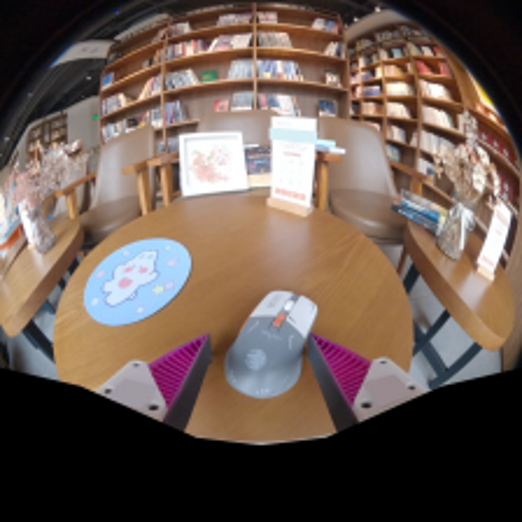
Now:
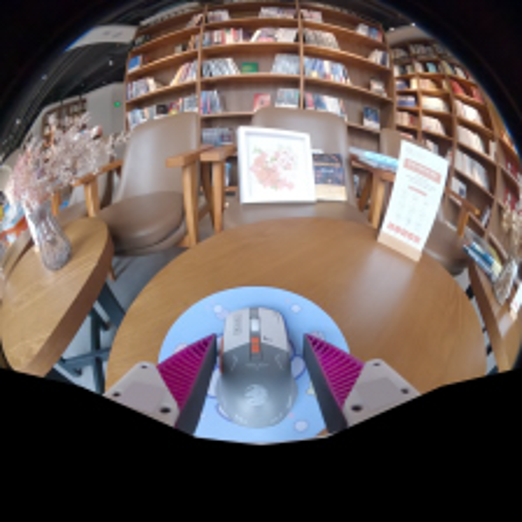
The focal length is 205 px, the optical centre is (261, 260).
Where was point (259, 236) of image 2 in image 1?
[170, 212]
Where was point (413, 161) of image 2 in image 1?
[285, 130]
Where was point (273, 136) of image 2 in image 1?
[209, 138]
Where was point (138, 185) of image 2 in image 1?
[109, 192]
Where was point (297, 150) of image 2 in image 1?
[231, 147]
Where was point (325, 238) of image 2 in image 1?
[217, 208]
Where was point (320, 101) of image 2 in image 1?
[273, 100]
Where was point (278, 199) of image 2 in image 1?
[214, 190]
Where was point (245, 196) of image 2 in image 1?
[185, 191]
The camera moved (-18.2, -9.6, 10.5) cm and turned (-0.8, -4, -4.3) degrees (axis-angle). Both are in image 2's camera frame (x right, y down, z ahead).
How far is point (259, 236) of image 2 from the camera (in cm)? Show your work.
Match in image 1: (170, 212)
Lens distortion: too large to triangulate
Estimated depth: about 37.1 cm
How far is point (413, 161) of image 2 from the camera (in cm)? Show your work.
Match in image 1: (285, 130)
Lens distortion: too large to triangulate
Estimated depth: about 25.5 cm
